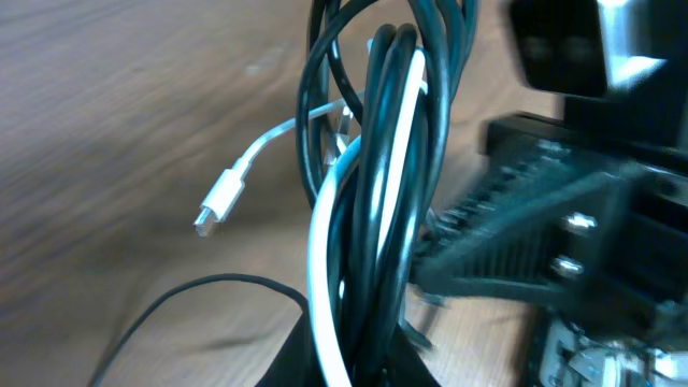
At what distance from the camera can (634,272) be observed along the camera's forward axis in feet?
0.442

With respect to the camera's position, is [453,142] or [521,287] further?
[453,142]

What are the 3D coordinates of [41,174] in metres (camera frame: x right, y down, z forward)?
(-0.262, -0.017, 0.294)

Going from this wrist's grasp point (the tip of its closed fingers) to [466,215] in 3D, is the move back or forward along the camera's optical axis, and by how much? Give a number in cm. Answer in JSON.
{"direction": "forward", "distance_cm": 3.6}

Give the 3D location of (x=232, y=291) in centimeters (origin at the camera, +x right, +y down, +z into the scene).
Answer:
(-10.0, 8.5, 30.3)

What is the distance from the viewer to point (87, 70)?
1.148 ft

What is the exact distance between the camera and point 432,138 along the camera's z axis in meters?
0.077

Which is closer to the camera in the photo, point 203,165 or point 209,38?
point 203,165

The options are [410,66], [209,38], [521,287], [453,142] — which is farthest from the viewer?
[453,142]

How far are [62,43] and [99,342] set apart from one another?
0.991 feet

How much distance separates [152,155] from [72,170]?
0.210ft

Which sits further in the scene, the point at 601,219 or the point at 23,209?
the point at 23,209

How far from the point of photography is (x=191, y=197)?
1.074ft

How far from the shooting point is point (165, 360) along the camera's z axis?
0.871ft

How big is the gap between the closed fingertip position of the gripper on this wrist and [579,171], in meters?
0.099

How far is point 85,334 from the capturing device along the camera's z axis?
257mm

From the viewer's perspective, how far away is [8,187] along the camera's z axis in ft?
0.927

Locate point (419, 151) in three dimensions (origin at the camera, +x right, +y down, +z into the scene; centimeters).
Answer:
(1.6, -1.0, 7.6)

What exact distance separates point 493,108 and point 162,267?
1.615 feet

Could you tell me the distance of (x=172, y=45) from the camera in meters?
0.396

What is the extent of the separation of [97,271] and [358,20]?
1.511 feet

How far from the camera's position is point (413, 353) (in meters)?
0.066

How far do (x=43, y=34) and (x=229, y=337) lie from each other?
358mm

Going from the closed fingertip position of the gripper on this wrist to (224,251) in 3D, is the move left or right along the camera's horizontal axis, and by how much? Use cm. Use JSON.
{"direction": "left", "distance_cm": 11.1}

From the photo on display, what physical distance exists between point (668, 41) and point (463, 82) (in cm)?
44.7

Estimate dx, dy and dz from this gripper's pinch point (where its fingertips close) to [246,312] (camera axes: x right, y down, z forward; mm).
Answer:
(-86, 68, 204)

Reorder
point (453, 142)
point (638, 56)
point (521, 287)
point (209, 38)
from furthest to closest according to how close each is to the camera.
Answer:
point (453, 142)
point (209, 38)
point (521, 287)
point (638, 56)
